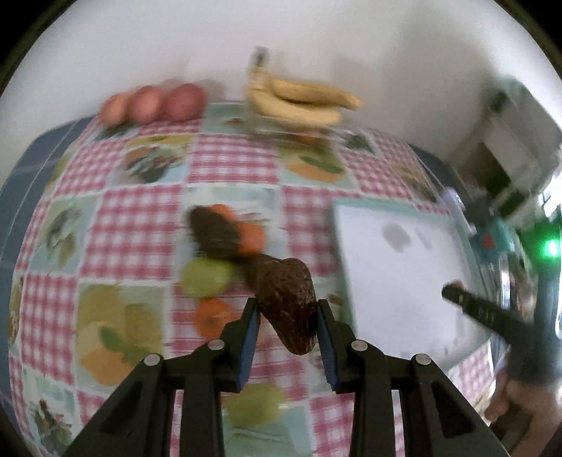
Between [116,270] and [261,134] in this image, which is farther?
[261,134]

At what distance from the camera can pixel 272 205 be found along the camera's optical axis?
0.838 feet

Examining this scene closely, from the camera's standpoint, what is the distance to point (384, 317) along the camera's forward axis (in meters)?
0.22

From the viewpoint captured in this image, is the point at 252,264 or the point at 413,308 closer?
the point at 252,264

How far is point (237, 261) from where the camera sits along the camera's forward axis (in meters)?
0.19

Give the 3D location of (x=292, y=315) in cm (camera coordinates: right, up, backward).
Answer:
(0.4, -3.3, -10.0)

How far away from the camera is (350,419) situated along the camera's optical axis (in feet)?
0.52

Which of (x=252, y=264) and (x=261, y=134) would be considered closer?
(x=252, y=264)

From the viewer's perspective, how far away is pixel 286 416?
153 millimetres

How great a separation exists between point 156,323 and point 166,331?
0.040 feet

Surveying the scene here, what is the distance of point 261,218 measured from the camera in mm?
245

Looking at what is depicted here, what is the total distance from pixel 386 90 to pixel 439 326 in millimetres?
485

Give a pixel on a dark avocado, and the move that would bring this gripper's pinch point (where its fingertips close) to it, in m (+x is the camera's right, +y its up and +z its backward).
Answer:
[286,302], offset (0.001, 0.009, 0.032)

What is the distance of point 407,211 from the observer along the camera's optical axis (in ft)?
0.92

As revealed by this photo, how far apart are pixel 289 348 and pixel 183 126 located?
372mm

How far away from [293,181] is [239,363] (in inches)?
9.73

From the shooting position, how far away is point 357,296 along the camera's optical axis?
0.22 metres

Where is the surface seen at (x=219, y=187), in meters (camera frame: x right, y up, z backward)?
(-0.080, 0.073, -0.248)
